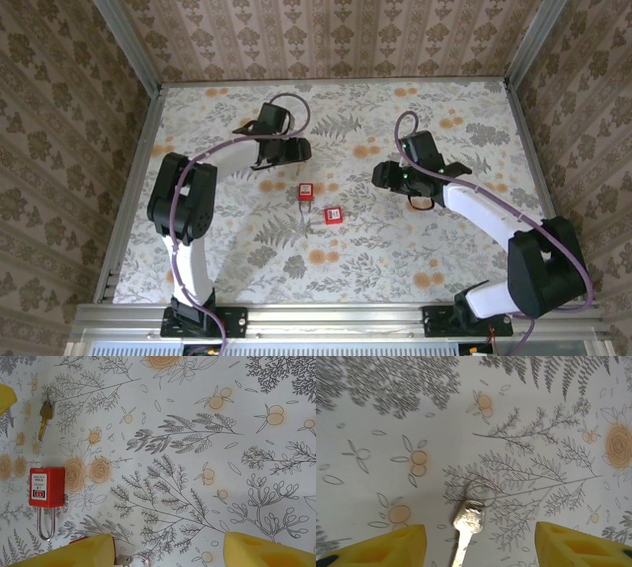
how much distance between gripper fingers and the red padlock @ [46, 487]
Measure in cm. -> Approximately 20.5 cm.
